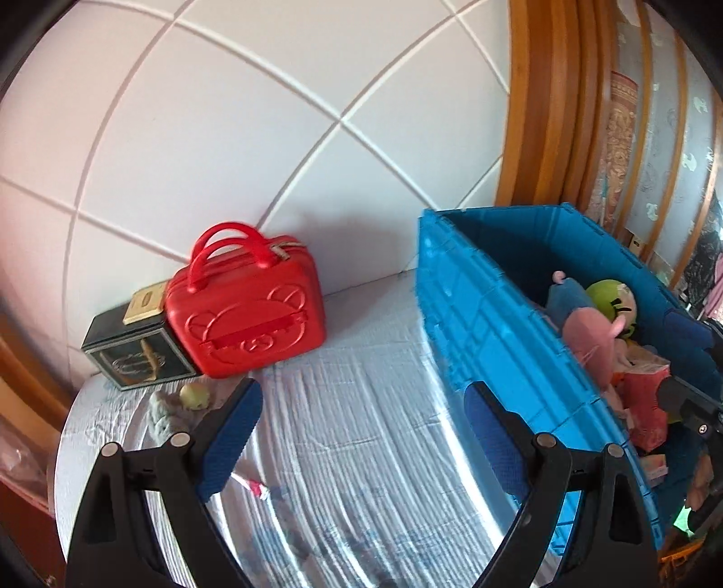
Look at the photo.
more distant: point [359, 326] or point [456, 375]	point [359, 326]
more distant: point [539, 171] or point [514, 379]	point [539, 171]
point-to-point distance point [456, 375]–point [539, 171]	65.1 cm
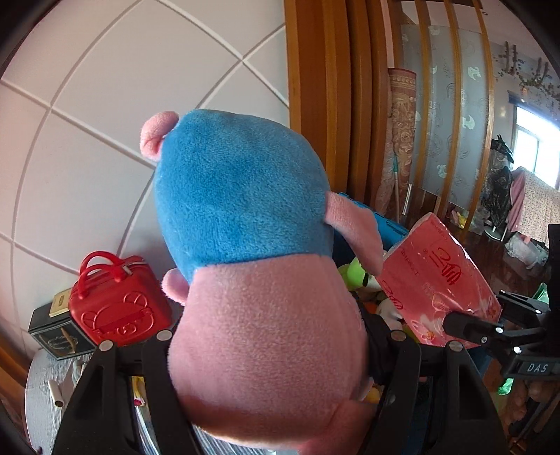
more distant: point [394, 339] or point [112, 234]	point [112, 234]
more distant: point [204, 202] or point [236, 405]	point [204, 202]
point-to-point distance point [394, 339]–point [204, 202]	9.6 cm
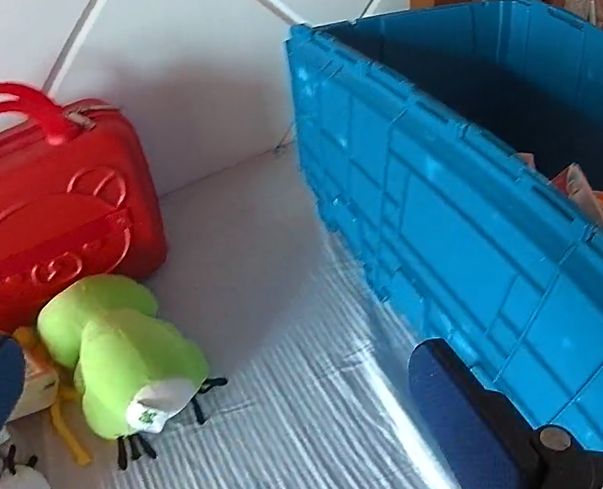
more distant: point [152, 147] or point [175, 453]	point [152, 147]
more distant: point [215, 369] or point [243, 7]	point [243, 7]
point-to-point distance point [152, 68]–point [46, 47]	16.2 cm
